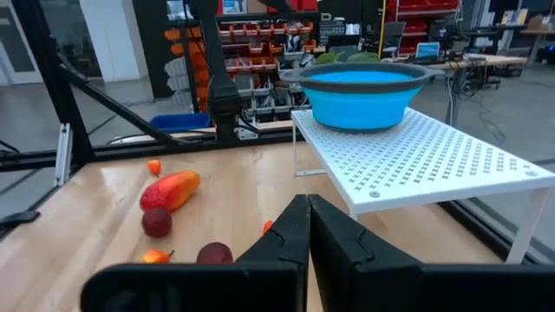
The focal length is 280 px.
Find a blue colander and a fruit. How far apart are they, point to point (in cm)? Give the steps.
Blue colander: pixel (361, 94), depth ≈ 36.3 cm
Fruit: pixel (170, 191), depth ≈ 48.3 cm
Difference in the image plane ≈ 32.5 cm
Depth difference = 48.3 - 36.3 = 12.0 cm
Straight-line distance = √(difference in the image plane² + depth difference²) = √(32.5² + 12.0²) = 34.6 cm
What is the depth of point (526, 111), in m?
3.49
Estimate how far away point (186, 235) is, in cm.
44.2
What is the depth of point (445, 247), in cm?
38.8
